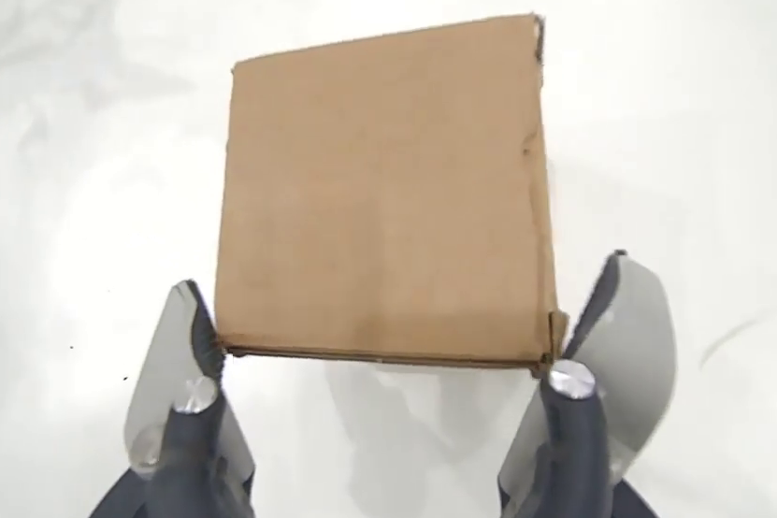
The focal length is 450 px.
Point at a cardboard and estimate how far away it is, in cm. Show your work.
Pixel: (385, 211)
Endpoints: (222, 214), (547, 190)
Span in pixels = √((547 - 222)² + (214 - 190)²) = 326 px
Physical span ≈ 7.5 cm
Distance = focal length · physical span / span in pixels = 450 · 7.5 / 326 = 10.4 cm
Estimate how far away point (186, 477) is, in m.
0.068
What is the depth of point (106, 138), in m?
0.253
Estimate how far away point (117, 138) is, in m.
0.251
